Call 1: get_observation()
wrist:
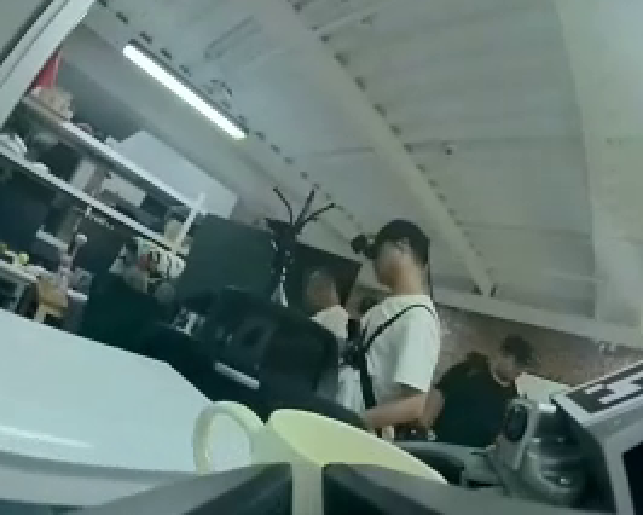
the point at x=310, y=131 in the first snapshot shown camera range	3.3 m.
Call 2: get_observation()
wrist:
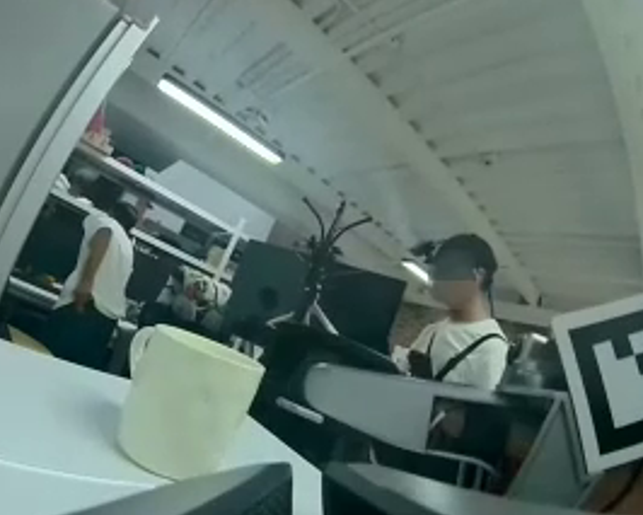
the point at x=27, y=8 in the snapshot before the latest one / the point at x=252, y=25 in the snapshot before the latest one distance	2.3 m.
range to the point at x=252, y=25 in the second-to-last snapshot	2.3 m.
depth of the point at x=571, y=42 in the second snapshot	1.5 m.
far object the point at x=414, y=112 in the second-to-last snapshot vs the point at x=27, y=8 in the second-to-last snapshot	The point at x=414, y=112 in the second-to-last snapshot.
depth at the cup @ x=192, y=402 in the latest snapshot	0.2 m.
